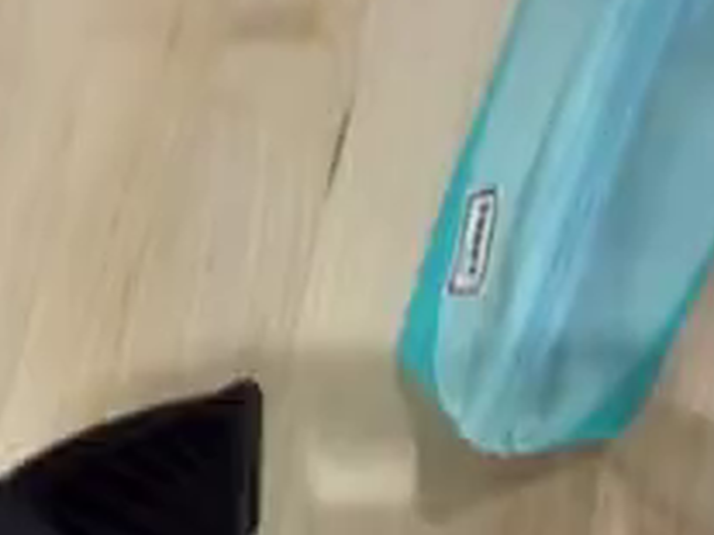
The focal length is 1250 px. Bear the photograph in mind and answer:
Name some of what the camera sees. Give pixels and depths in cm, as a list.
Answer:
- bag [636,101]: 33.1 cm

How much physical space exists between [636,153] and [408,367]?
0.114 meters

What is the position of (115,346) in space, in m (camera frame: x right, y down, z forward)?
(-0.083, 0.027, 0.423)

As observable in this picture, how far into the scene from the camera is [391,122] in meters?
0.432

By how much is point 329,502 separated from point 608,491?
9.0 centimetres

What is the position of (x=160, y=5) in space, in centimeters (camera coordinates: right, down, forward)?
(-7.0, -9.2, 44.4)

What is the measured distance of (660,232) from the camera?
0.360 m

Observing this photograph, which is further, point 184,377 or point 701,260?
point 184,377

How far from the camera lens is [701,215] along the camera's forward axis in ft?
1.222

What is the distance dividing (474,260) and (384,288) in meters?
0.059

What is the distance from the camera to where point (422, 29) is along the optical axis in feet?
1.434

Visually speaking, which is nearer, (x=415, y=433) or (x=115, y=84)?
(x=415, y=433)

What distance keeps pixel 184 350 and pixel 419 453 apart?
8.6cm

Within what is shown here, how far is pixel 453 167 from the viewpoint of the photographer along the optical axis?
1.332ft

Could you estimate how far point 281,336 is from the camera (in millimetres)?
420

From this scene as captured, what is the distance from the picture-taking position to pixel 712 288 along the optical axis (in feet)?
1.364

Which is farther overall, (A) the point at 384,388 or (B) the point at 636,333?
(A) the point at 384,388

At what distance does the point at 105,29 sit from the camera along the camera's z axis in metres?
0.444
